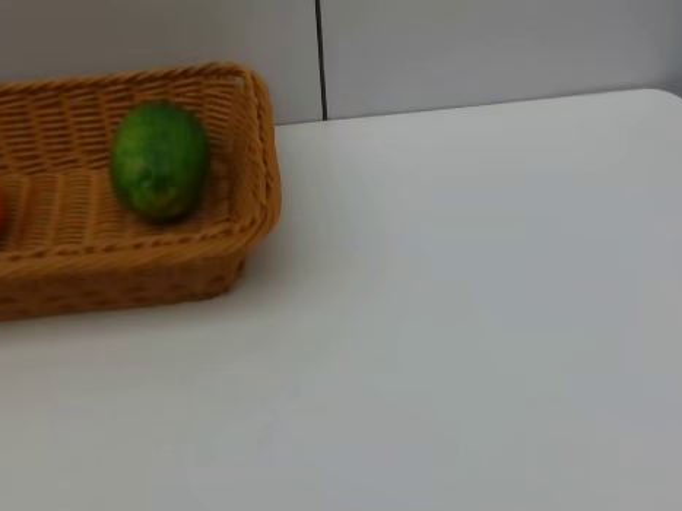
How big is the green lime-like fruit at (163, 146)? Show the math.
Actual size ≈ 6.6 cm
Edges: (145, 218), (174, 105)
Size in the image = sqrt((174 - 145)^2 + (218 - 105)^2) = 117 px
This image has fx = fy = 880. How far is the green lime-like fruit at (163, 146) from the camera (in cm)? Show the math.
Depth = focal length * actual size / size in the image = 880 * 6.6 / 117 = 49.6 cm
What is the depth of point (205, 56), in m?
0.57
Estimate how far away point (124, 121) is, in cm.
50.2
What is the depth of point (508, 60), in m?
0.60
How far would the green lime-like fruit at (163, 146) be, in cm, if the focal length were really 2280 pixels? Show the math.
Depth = focal length * actual size / size in the image = 2280 * 6.6 / 117 = 128.6 cm
